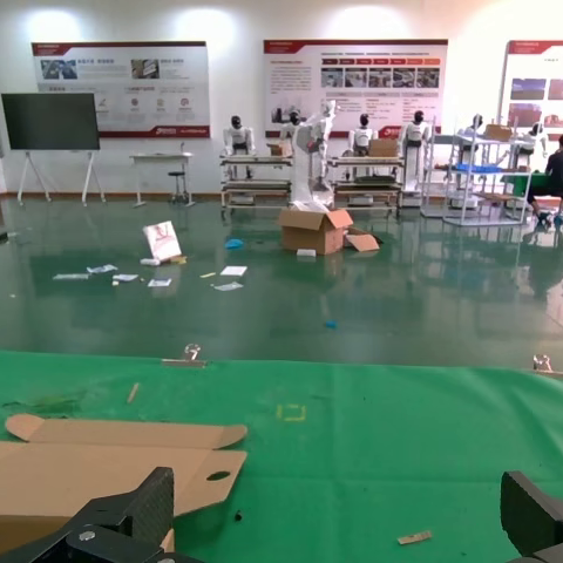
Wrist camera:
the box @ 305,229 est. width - 0.35m
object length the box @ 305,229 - 0.59m
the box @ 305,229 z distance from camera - 4.38m
